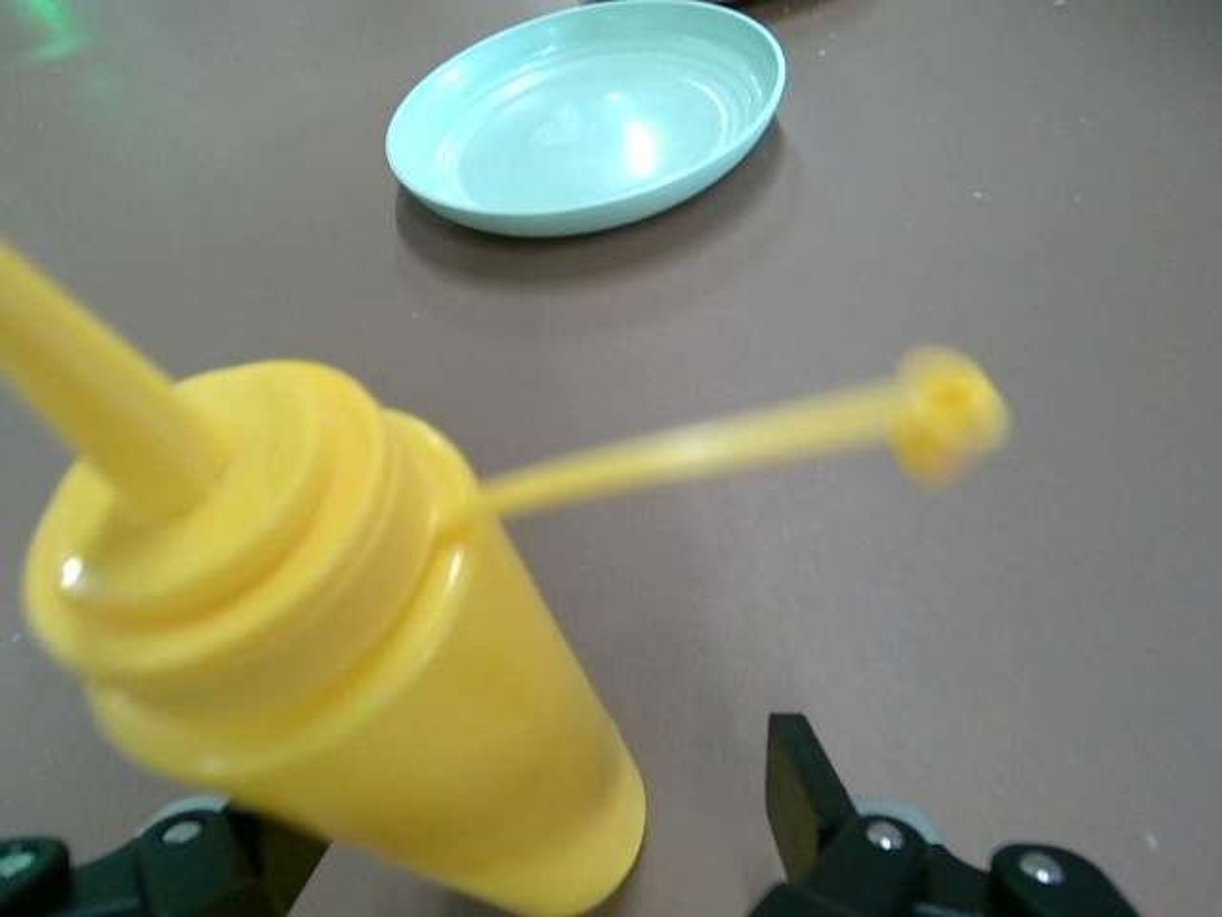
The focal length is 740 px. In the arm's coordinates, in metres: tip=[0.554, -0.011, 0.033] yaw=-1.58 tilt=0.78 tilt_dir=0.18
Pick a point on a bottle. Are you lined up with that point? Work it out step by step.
Bottle: at (342, 650)
Spot straight below the gripper: (566, 730)
Gap right in the image ≈ 0.004 m
Gap up in the image ≈ -0.024 m (as if seen from straight overhead; perspective puts the point's pixel above the landing spot)
Image right, in the arm's axes = (cos(yaw), sin(yaw)) = (cos(-1.58), sin(-1.58)) = (-0.009, -1.000)
Image up, in the arm's axes = (-sin(yaw), cos(yaw)) = (1.000, -0.009)
Move = gap right * image right + gap up * image up = 0.004 * (-0.009, -1.000) + (-0.024) * (1.000, -0.009) = (-0.024, -0.004) m
Goal = tip + move = (0.554, -0.011) + (-0.024, -0.004) = (0.530, -0.015) m
Length of the move = sqrt((-0.024)^2 + (-0.004)^2) = 0.024 m
Lined up (within 0.02 m)? 0.024 >= 0.02, so no
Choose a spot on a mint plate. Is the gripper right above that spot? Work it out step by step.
Mint plate: at (590, 115)
Spot straight below the gripper: (566, 730)
Gap right in the image ≈ -0.004 m
Gap up in the image ≈ 0.325 m
Image right, in the arm's axes = (cos(yaw), sin(yaw)) = (cos(-1.58), sin(-1.58)) = (-0.009, -1.000)
Image up, in the arm's axes = (-sin(yaw), cos(yaw)) = (1.000, -0.009)
Move = gap right * image right + gap up * image up = -0.004 * (-0.009, -1.000) + 0.325 * (1.000, -0.009) = (0.325, 0.001) m
Goal = tip + move = (0.554, -0.011) + (0.325, 0.001) = (0.879, -0.010) m
Length of the move = sqrt(0.325^2 + 0.001^2) = 0.325 m
Lined up (within 0.02 m)? 0.325 >= 0.02, so no
